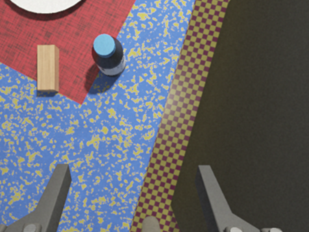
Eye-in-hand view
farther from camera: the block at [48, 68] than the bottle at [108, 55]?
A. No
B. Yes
B
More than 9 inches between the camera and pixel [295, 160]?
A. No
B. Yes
B
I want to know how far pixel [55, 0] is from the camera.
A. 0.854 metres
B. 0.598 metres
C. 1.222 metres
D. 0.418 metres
D
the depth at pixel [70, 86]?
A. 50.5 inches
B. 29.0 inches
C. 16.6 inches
C
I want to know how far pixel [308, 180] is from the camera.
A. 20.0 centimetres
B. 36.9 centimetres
B
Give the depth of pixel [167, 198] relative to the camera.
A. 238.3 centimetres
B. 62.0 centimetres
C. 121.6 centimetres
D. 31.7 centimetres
C
